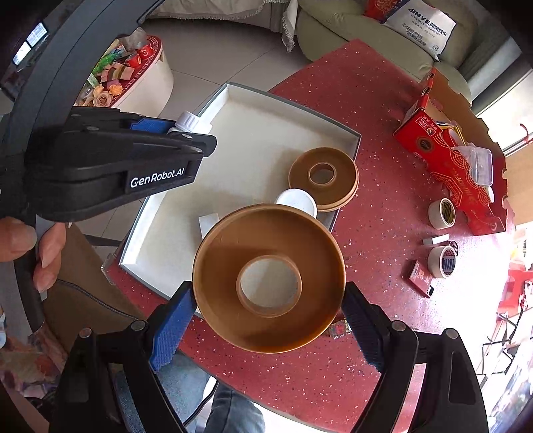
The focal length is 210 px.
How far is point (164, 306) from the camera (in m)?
0.08
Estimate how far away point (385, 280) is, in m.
0.25
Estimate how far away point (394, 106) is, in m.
0.30
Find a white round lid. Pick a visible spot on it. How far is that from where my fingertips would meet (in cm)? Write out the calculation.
Where the fingertips would meet: at (270, 284), depth ~ 12.9 cm
White round lid: at (293, 197), depth ~ 18.2 cm
Forward = object depth - fingertip depth = 18.2 - 12.9 = 5.3 cm
Right of the fingertips ~ 2.1 cm
Down from the fingertips ~ -6.3 cm
Distance = sqrt(forward**2 + right**2 + down**2) = sqrt(5.3**2 + 2.1**2 + (-6.3)**2) = 8.5 cm
